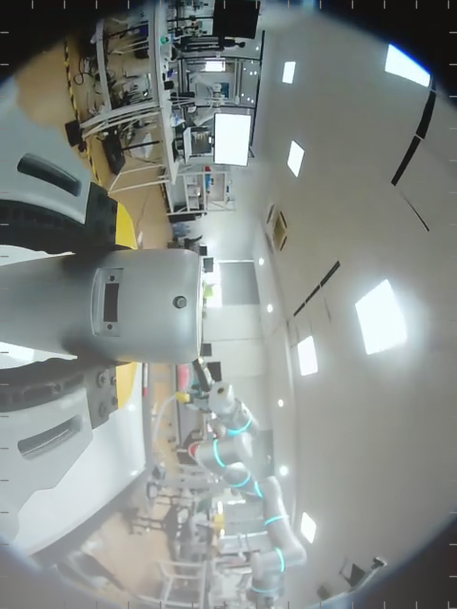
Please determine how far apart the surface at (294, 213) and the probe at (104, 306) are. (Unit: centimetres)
387 cm
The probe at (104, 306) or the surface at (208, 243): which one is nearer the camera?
the probe at (104, 306)
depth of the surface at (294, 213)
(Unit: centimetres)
323 cm
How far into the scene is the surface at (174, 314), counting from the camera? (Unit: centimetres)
7 cm
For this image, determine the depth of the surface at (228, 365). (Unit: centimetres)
474 cm
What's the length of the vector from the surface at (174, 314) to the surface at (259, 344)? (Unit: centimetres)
510 cm
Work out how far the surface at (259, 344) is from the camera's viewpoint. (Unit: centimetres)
500 cm
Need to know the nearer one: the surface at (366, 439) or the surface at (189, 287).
the surface at (189, 287)
